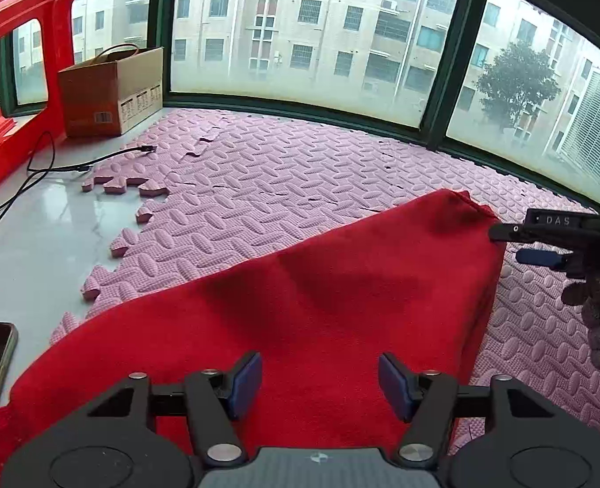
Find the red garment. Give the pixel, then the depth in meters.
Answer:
(319, 295), 0.197 meters

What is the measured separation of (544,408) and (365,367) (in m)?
0.116

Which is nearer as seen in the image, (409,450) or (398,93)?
(409,450)

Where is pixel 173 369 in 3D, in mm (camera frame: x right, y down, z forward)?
(-60, 57, 138)

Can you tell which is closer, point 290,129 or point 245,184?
point 245,184

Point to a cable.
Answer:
[89,166]

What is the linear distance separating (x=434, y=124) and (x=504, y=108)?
0.592 ft

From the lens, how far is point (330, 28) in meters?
0.550

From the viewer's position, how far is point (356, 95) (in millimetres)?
631

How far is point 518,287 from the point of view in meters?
0.304

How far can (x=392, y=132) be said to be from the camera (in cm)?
62.5

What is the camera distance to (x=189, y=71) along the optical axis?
636 mm

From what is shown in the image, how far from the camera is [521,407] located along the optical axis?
0.067 meters

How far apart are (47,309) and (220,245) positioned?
0.570ft

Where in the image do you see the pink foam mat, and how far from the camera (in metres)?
(275,188), 0.388 metres

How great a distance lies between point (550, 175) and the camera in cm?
63.5

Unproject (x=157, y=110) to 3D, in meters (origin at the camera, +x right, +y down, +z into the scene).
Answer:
(-0.306, -0.291, 0.618)

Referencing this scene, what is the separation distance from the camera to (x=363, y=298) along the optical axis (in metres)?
0.201

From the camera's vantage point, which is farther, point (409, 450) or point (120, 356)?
point (120, 356)

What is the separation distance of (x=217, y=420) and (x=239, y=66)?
2.316 ft
